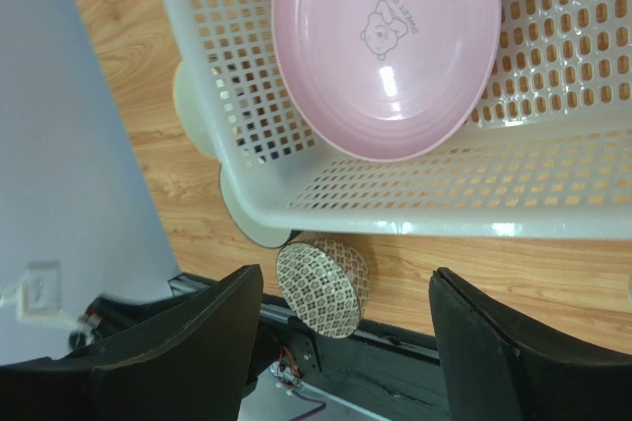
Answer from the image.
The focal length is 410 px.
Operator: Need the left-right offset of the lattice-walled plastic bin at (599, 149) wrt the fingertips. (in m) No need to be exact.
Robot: right 0.15 m
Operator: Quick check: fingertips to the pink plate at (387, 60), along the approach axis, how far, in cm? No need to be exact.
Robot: about 23 cm
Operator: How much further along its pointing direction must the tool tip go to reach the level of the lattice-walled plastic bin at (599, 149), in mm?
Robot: about 102 mm
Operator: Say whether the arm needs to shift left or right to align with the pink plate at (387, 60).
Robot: right
